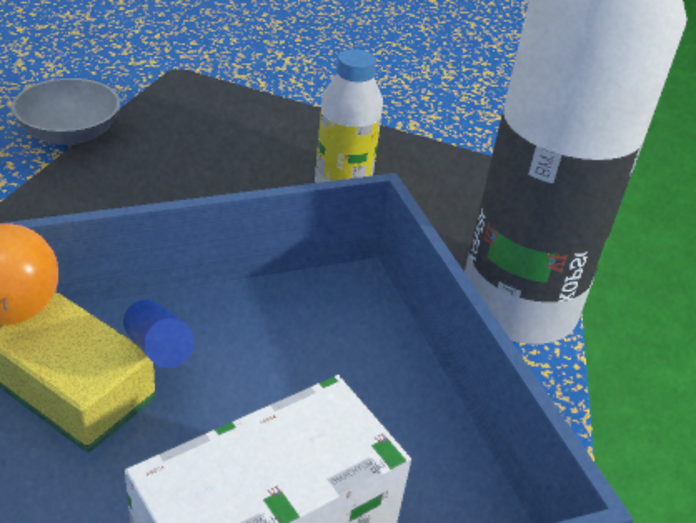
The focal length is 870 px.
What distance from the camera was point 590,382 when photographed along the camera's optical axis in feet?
5.518

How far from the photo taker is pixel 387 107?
33.89 inches

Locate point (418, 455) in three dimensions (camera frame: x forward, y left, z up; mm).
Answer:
(533, -43, -117)

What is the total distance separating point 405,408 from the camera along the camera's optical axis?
22.04 inches

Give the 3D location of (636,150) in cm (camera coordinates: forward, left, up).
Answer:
(53.8, -17.6, 6.8)

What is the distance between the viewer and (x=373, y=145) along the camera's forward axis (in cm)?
71.6

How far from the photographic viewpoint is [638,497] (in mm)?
1488

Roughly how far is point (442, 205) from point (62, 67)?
0.414 metres

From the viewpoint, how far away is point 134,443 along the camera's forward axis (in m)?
0.517

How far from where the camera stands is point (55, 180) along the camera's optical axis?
715 millimetres

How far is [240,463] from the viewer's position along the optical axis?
1.381 ft

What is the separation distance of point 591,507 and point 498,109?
0.516 m

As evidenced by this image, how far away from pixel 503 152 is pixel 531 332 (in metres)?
0.135
